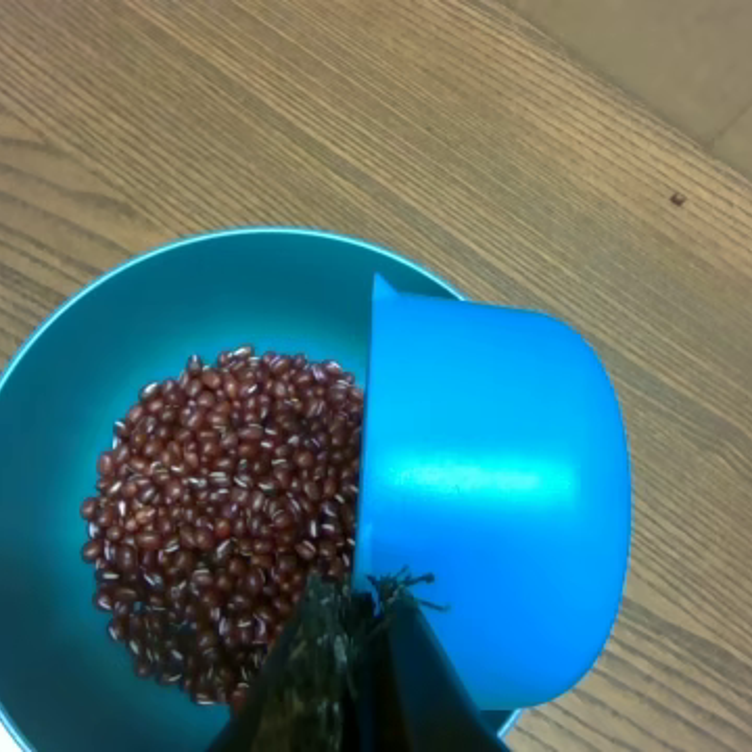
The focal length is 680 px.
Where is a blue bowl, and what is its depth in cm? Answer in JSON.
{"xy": [266, 289], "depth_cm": 22.9}
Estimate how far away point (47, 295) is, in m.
0.292
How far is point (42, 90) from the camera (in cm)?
32.5
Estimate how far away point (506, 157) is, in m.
0.369
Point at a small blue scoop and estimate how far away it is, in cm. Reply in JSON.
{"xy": [494, 441], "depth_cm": 10.8}
